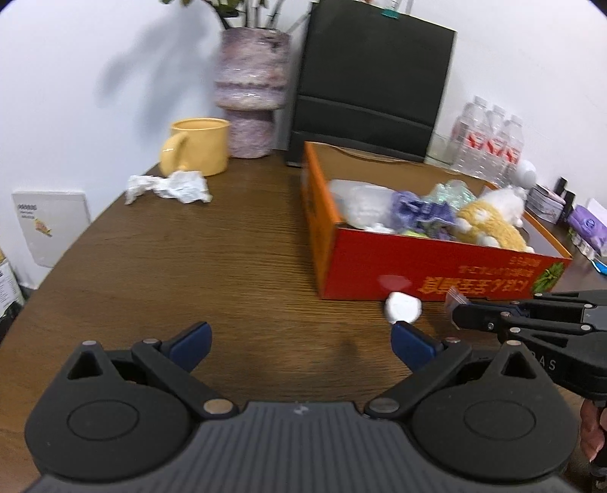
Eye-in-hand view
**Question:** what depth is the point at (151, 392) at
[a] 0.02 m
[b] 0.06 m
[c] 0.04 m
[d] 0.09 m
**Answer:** [b]

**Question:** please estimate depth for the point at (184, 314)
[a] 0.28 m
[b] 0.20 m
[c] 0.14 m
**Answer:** [b]

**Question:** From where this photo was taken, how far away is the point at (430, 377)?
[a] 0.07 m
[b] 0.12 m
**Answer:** [a]

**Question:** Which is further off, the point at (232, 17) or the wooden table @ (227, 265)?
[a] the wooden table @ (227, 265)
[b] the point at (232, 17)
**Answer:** [b]

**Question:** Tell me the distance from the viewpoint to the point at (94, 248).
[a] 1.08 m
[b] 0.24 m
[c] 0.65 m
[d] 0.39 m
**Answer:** [b]

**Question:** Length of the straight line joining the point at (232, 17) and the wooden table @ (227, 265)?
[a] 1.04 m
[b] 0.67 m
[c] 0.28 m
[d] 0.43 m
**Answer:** [d]

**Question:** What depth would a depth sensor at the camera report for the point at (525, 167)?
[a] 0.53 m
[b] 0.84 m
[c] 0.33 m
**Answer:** [a]

